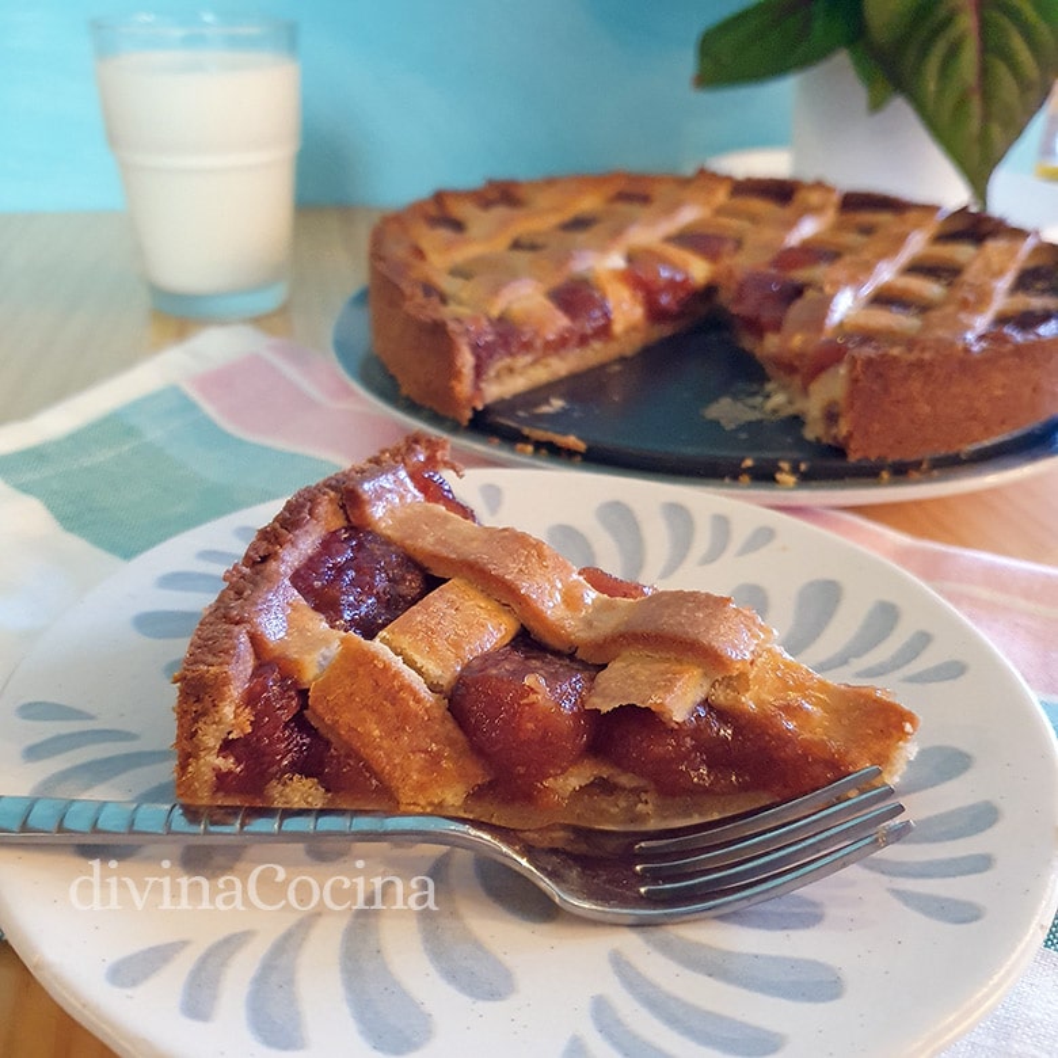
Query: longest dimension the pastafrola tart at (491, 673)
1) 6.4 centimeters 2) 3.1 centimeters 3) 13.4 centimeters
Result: 3) 13.4 centimeters
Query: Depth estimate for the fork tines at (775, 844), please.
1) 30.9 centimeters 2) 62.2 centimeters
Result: 1) 30.9 centimeters
